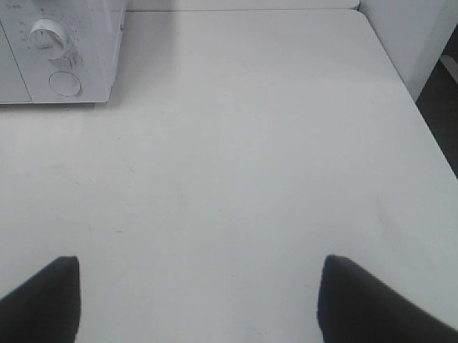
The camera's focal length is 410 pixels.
How far does the camera sit from the microwave at (10, 48) (centimeters)?
=> About 45.1 cm
Compute the lateral displacement of the microwave at (10, 48) from the center of the fingertips. Report lengths in centimeters.
=> Left by 19.7 cm
How far left or right, up or down, and forward or back must the fingertips move to reach the small round button at (65, 83) (centimeters)?
=> Left by 15.1 cm, up by 0.1 cm, forward by 39.8 cm
how far r the fingers from the knob at (48, 36)
Report lengths in centimeters.
=> About 38.1 cm
